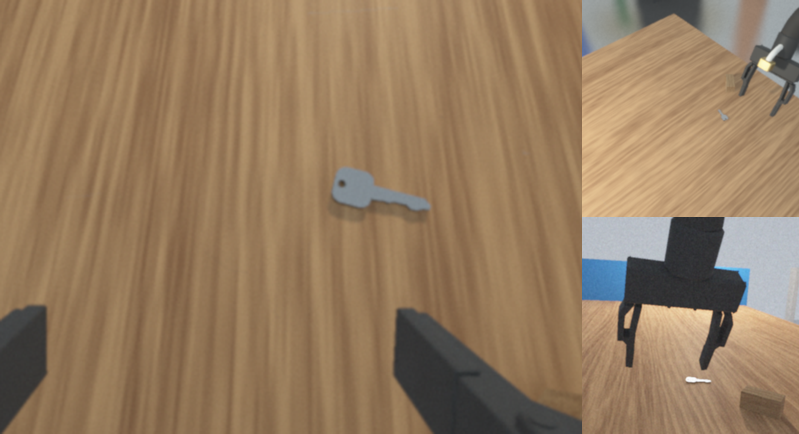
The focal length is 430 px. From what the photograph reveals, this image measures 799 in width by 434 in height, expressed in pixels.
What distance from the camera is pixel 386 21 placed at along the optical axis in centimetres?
24.7

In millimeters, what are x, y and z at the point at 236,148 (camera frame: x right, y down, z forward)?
(-29, -36, 219)

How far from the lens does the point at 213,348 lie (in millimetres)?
193

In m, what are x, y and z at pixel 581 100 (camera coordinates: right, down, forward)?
(0.153, -0.064, 0.242)

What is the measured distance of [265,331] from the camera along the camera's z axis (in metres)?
0.197

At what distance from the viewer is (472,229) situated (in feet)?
0.715

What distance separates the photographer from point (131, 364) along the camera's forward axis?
189 mm

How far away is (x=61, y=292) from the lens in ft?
0.633

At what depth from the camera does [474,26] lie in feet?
0.823

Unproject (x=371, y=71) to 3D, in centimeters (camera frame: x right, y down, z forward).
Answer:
(4.4, -8.2, 23.7)

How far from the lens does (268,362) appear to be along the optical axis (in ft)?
0.637

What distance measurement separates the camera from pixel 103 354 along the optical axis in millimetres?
188
